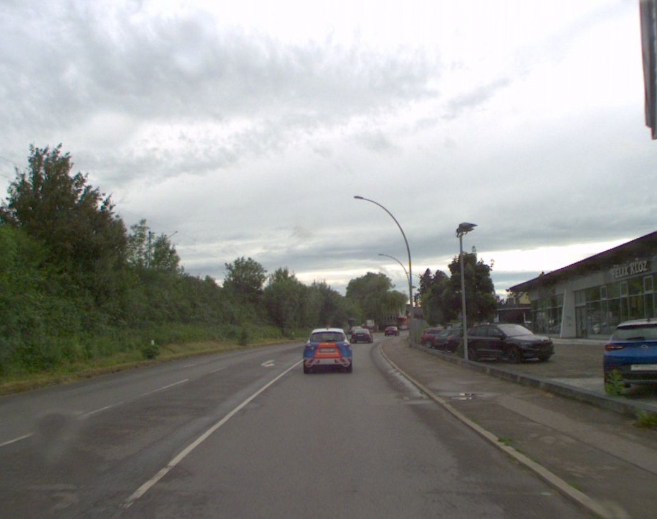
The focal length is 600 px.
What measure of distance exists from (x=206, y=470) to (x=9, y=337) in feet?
52.8

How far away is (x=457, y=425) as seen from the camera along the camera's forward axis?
29.2 ft

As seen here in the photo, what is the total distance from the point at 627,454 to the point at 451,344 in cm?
2609

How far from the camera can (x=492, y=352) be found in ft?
82.6

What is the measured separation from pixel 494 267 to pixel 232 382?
16.6 m

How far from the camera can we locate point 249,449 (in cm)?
729

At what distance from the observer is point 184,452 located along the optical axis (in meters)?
7.10

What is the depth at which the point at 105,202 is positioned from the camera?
99.7ft

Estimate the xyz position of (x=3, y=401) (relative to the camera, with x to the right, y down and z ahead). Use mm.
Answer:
(-7464, 3219, 13389)

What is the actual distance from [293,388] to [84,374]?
916cm

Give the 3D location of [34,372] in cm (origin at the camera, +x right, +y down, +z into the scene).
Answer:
(-994, 378, 1985)

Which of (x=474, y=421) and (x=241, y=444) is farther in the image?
(x=474, y=421)

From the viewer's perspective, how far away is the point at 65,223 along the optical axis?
28.1m

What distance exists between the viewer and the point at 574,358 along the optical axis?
23388 millimetres

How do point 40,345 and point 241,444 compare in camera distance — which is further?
point 40,345

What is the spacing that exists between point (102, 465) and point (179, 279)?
132 ft

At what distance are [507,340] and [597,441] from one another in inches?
696

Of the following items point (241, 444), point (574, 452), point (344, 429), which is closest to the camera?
point (574, 452)

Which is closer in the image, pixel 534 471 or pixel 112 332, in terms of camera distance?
pixel 534 471

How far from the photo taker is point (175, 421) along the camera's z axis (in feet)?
32.1

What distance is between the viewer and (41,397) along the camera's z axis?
14.3m

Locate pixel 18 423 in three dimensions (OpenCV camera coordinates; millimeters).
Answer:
(-5319, 2771, 9968)

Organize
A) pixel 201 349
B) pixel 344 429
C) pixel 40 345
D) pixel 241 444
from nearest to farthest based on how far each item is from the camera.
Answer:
pixel 241 444 → pixel 344 429 → pixel 40 345 → pixel 201 349
